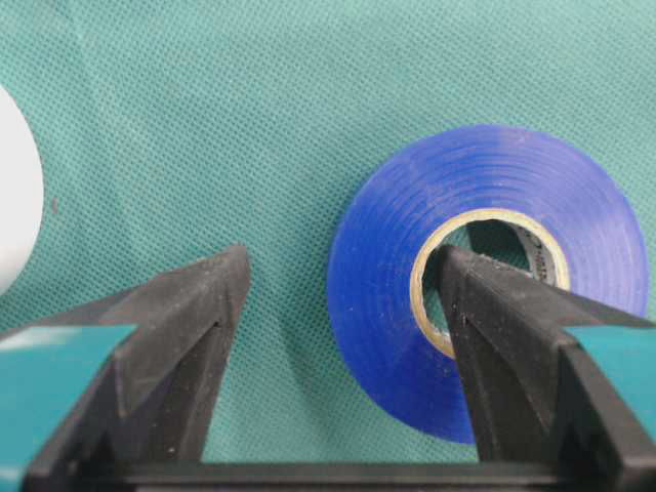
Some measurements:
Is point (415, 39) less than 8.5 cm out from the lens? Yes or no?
No.

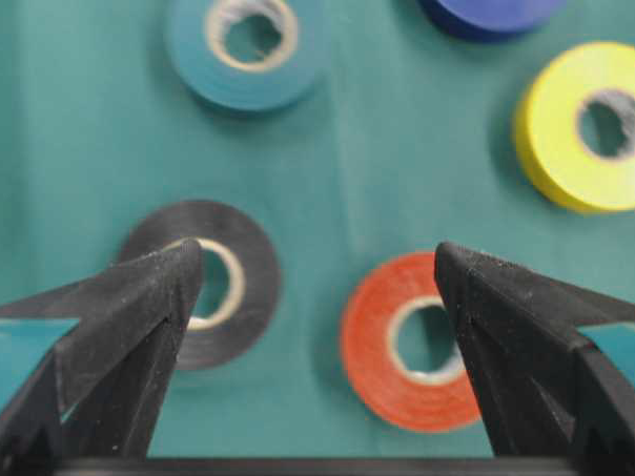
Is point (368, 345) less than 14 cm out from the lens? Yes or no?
No.

